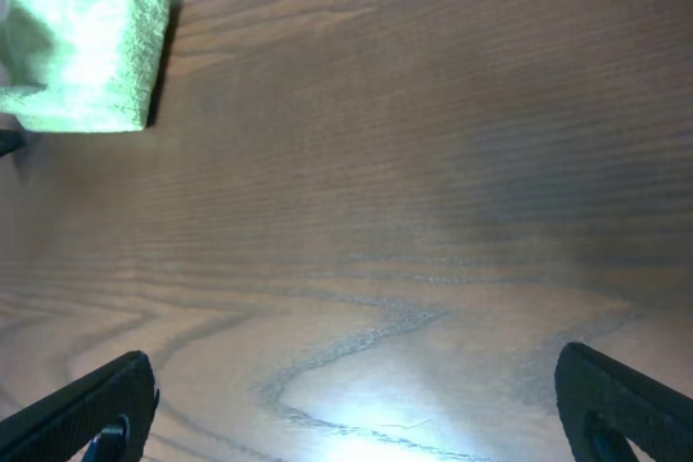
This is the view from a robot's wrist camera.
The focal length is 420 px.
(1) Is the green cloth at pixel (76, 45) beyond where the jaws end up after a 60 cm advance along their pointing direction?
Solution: No
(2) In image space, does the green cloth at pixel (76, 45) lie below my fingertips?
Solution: No
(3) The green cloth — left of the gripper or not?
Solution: Yes
